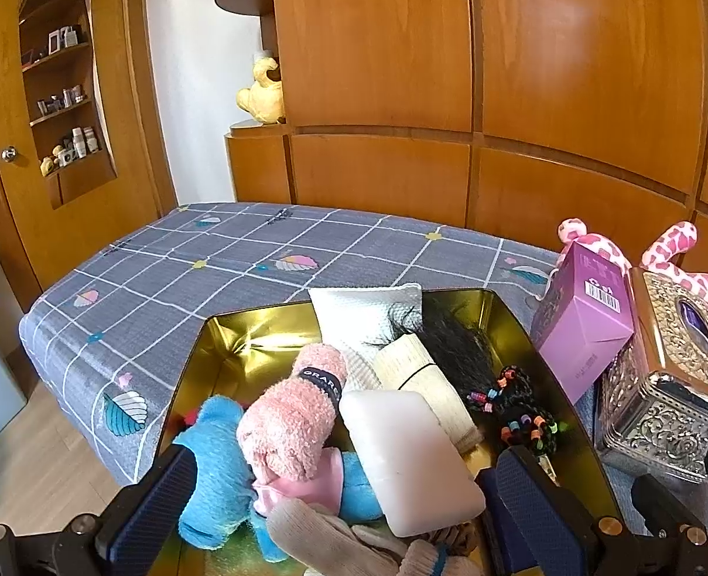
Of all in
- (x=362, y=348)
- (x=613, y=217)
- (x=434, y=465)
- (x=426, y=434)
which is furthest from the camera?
(x=613, y=217)

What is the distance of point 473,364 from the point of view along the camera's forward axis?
0.873 feet

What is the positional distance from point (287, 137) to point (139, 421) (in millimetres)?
627

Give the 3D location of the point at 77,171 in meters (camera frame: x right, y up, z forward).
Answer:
(-1.905, 0.903, 1.881)

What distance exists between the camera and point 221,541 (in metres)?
0.16

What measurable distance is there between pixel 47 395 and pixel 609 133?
1760mm

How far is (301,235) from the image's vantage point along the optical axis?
1.965ft

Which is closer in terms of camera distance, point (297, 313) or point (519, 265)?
point (297, 313)

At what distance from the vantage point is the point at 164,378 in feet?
1.05

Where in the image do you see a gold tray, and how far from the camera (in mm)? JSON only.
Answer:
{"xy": [226, 343], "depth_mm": 332}

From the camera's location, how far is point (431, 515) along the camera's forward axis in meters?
0.15

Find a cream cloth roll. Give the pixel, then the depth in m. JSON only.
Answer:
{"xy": [425, 377], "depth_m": 0.251}

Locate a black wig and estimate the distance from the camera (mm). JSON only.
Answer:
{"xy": [454, 337], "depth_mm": 289}

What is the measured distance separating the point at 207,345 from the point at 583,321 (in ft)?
1.02

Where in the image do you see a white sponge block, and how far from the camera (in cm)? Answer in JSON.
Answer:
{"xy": [408, 460], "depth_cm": 17.5}

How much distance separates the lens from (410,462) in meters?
0.17

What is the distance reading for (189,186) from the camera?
1733mm

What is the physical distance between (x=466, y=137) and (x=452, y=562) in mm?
579

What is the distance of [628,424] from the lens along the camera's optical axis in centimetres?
18.1

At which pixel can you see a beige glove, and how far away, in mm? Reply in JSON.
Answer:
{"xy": [408, 571], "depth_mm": 129}

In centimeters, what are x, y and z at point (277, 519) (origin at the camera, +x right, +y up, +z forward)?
(-4.1, -12.0, 15.8)

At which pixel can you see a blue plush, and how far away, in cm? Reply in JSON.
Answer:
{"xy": [217, 477], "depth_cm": 16.6}

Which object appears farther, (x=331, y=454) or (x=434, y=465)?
(x=331, y=454)
